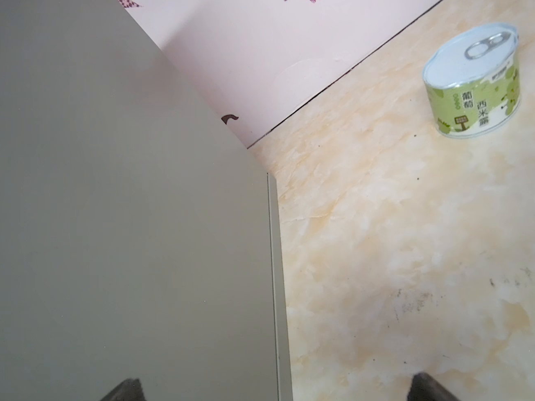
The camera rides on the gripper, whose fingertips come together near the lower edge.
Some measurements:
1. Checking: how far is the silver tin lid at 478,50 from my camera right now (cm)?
roughly 25.2 centimeters
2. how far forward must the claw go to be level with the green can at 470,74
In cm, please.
roughly 21.5 centimeters
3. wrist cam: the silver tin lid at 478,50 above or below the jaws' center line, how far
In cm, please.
11.4 centimeters up
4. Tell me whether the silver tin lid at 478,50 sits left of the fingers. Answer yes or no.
no
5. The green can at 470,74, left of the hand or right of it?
right
